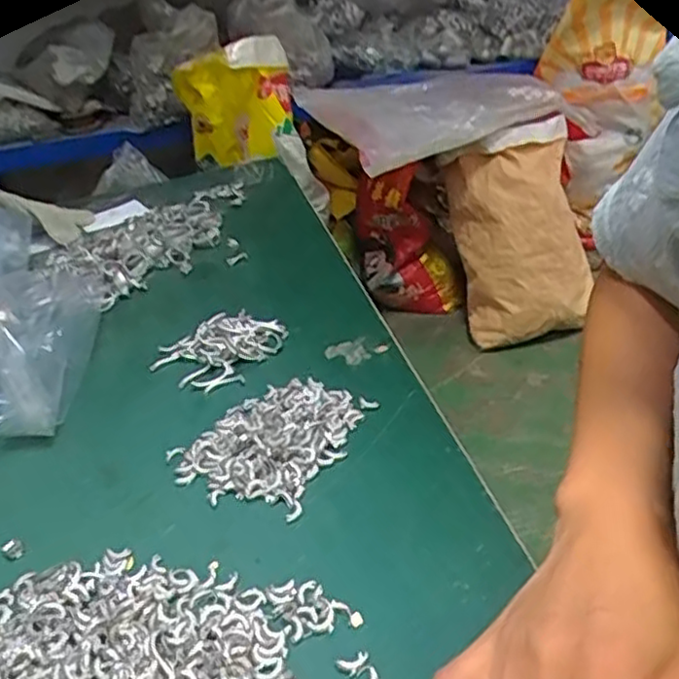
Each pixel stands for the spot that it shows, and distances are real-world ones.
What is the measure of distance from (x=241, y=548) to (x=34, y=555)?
117 millimetres

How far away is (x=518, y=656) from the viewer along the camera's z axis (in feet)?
0.837

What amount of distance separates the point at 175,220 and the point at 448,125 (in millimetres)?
1012

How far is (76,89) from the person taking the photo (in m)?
1.690

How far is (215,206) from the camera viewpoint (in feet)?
2.491

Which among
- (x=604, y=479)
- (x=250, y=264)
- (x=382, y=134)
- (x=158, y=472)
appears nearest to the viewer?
(x=604, y=479)

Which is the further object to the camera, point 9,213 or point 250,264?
point 9,213

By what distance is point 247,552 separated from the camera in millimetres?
368

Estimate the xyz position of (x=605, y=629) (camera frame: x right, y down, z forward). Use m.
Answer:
(0.094, 0.103, 0.247)

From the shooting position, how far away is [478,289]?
1701 mm

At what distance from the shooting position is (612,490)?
309mm

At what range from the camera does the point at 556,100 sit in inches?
66.44

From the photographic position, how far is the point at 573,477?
32.9cm

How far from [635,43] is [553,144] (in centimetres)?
37.9

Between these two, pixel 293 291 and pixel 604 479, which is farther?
pixel 293 291

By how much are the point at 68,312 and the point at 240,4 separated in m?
1.328

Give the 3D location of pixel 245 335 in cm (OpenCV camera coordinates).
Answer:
(-7.2, -0.3, 53.0)

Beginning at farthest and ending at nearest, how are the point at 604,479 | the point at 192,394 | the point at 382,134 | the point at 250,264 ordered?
the point at 382,134
the point at 250,264
the point at 192,394
the point at 604,479

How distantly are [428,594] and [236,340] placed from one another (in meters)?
0.255

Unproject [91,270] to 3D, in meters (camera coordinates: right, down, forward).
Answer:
(-0.231, -0.064, 0.649)

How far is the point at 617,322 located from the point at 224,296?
330 millimetres

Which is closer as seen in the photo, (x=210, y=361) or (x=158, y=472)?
(x=158, y=472)

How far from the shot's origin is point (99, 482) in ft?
1.410
